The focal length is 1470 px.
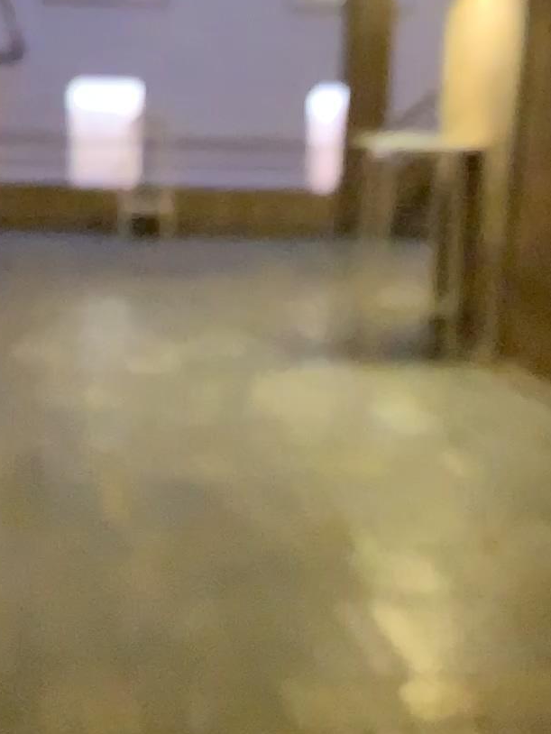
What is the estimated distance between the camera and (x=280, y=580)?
4.31 meters

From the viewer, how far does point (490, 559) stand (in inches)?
181

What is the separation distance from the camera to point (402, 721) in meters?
3.30

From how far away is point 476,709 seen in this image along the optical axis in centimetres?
340

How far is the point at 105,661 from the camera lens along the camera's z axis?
11.8ft
